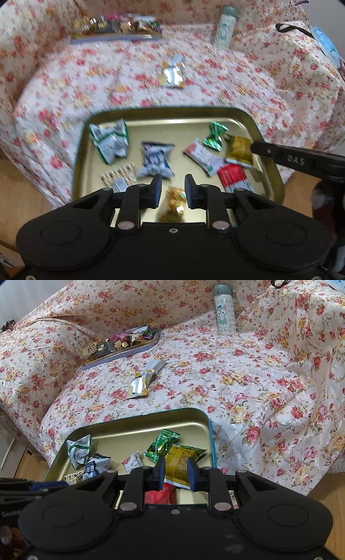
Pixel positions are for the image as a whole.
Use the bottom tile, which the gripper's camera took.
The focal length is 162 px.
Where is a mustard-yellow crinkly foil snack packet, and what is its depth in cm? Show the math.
Location: (180, 463)
Opposite edges: (171, 484), (188, 446)
Span in the image = √((188 - 171)² + (484 - 446)²) = 42 px
Real span ≈ 5.6 cm
Distance = focal length × real span / span in the image = 162 × 5.6 / 42 = 21.6 cm
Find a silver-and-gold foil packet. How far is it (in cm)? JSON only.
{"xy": [142, 381], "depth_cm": 33.7}
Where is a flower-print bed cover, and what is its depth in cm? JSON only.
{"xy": [248, 370], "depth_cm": 32.1}
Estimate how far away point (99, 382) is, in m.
0.43
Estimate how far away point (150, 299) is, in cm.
47.6
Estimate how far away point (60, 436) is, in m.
0.32
